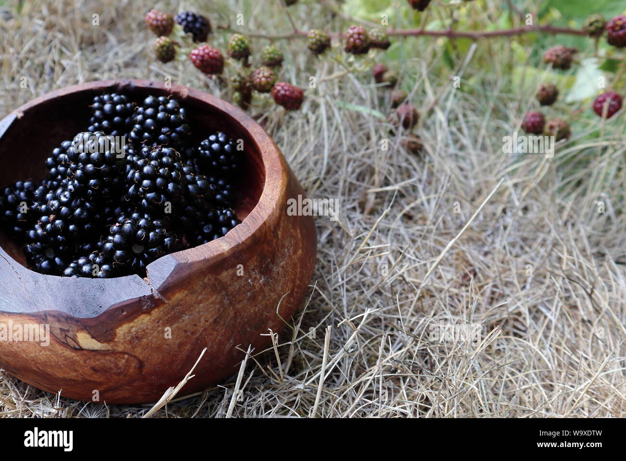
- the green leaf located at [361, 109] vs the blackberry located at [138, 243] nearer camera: The blackberry.
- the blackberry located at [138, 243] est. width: 0.7 inches.
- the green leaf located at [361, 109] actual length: 0.9 inches.
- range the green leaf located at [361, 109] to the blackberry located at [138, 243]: 5.2 inches.
